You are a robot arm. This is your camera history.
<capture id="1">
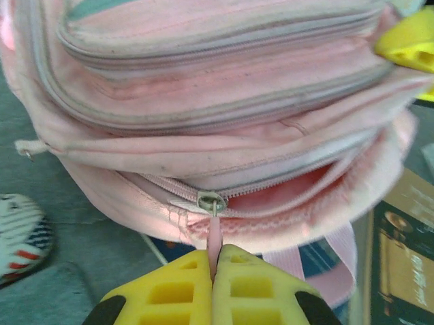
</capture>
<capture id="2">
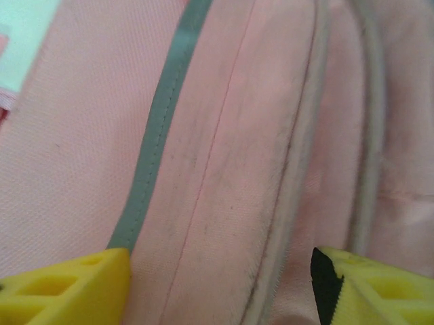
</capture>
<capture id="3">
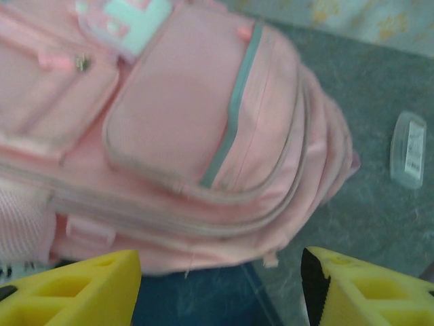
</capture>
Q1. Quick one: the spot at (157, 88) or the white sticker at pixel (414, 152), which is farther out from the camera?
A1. The white sticker at pixel (414, 152)

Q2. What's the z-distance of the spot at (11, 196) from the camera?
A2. ~0.185 m

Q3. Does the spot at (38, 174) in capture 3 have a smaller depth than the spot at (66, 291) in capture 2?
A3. Nope

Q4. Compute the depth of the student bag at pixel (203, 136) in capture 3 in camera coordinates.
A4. ~0.228 m

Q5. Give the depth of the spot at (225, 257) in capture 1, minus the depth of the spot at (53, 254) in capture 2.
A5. -0.021 m

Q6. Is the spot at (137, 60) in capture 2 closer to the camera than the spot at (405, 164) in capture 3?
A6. Yep

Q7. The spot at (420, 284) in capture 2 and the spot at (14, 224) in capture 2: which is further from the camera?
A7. The spot at (14, 224) in capture 2

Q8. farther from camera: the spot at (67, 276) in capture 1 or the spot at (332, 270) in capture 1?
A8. The spot at (332, 270) in capture 1

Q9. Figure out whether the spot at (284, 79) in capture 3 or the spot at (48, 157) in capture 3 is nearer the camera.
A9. The spot at (48, 157) in capture 3

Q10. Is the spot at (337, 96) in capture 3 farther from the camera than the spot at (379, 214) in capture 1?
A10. Yep

